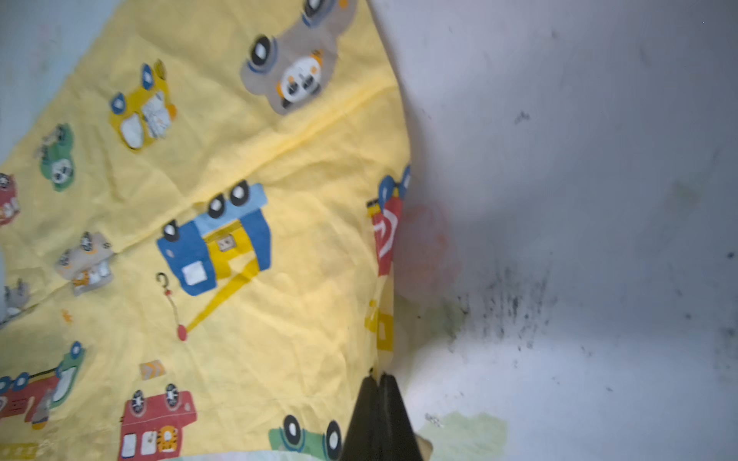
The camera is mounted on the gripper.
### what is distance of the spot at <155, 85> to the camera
Its depth is about 20.0 cm.

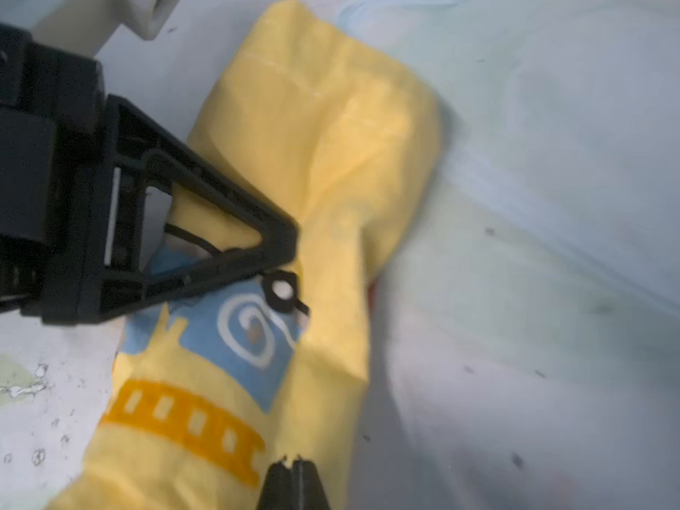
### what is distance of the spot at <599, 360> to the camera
Its depth is about 15.2 cm.

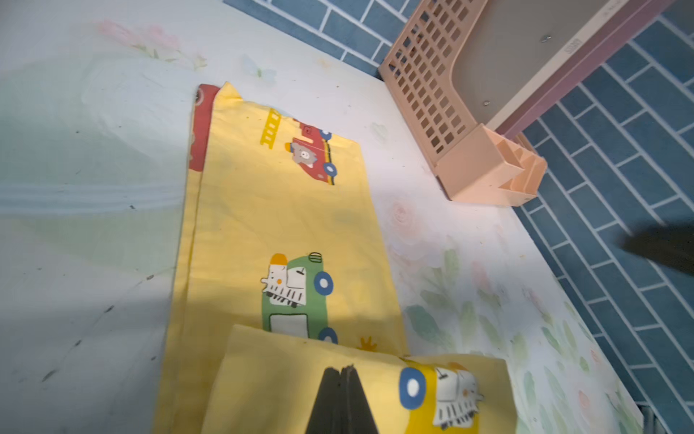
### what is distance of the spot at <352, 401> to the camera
Its depth is about 7.3 cm.

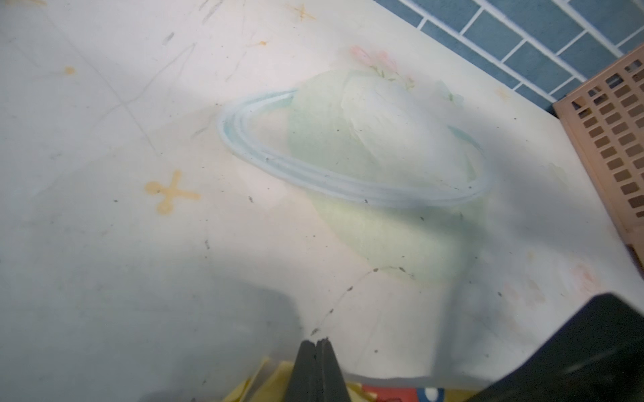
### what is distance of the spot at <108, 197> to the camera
Its depth is about 10.2 cm.

